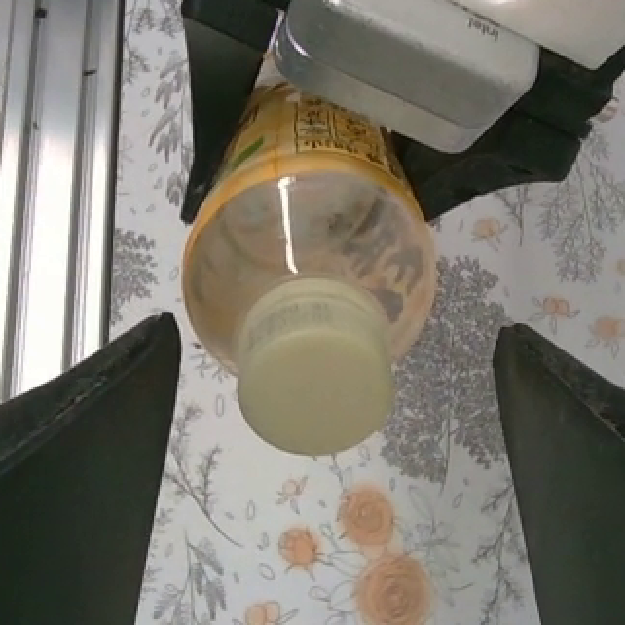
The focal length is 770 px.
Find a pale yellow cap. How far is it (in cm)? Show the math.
Location: (312, 339)
Edge pixels: (309, 276), (319, 455)
Apparent size = sqrt((319 - 309)^2 + (455 - 276)^2) = 179 px
Real size: about 3.5 cm
Depth = focal length * real size / apparent size = 770 * 3.5 / 179 = 15.1 cm
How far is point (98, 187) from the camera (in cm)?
43.2
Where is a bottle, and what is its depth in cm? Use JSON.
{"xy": [308, 263], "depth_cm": 15.8}
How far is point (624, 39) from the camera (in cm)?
12.4
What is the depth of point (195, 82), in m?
0.210
